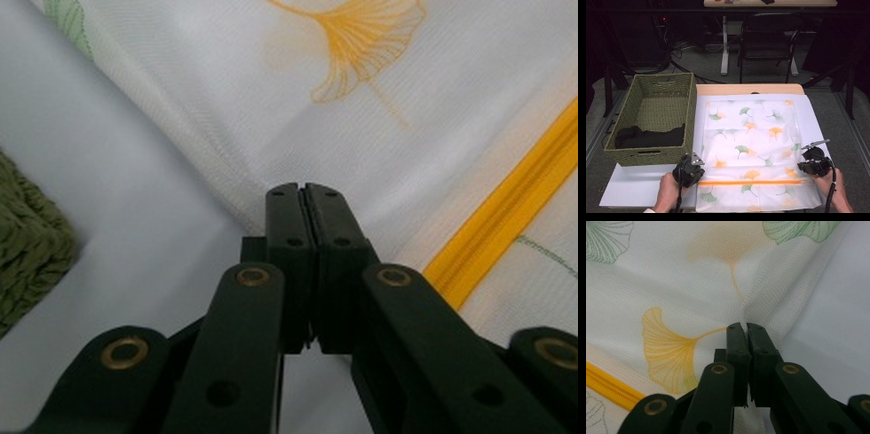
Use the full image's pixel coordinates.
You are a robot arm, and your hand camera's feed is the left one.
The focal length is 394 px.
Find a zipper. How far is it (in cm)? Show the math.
Position in the image: (542, 163)
Endpoints: (536, 146), (570, 175)
Apparent size = √((570 - 536)² + (175 - 146)²) = 45 px
True size ≈ 1.3 cm
Depth = focal length · true size / apparent size = 394 · 1.3 / 45 = 11.4 cm
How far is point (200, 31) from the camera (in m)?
0.131
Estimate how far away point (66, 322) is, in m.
0.113
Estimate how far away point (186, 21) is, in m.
0.132
